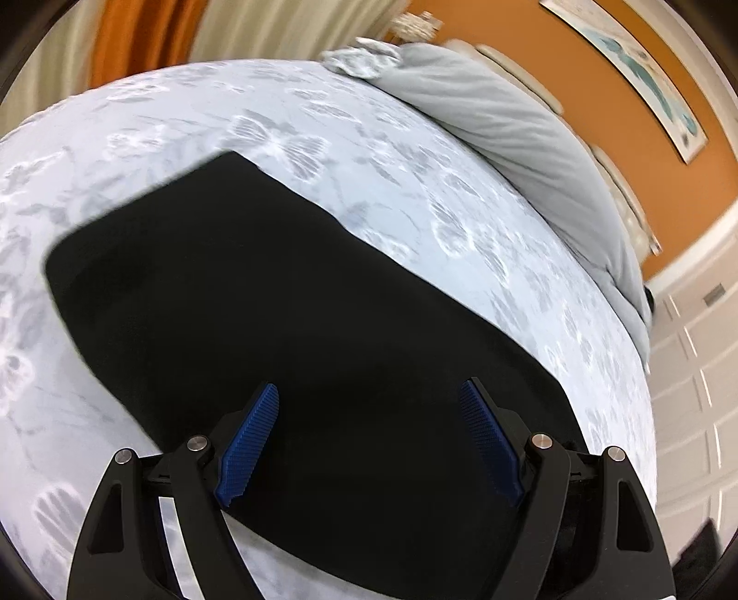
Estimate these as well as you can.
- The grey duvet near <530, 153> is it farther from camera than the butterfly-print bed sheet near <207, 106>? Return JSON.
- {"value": true}
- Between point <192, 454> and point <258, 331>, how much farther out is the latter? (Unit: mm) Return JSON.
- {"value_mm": 75}
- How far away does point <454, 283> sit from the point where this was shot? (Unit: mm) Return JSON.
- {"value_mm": 276}
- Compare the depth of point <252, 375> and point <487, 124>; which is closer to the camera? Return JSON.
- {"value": "point <252, 375>"}
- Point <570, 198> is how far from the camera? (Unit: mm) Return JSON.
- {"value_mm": 630}
